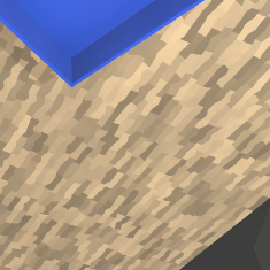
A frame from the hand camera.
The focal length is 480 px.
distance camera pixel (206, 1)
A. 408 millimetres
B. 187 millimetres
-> A.
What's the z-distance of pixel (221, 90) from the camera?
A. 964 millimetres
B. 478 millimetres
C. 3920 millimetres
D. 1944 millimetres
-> B.
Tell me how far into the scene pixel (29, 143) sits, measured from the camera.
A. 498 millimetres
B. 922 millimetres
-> A.
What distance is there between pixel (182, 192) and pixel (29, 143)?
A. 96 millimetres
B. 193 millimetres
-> B.
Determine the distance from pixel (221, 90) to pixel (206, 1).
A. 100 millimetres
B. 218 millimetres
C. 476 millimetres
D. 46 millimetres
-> A.
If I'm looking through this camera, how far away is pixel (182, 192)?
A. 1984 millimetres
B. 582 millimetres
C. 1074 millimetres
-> B.
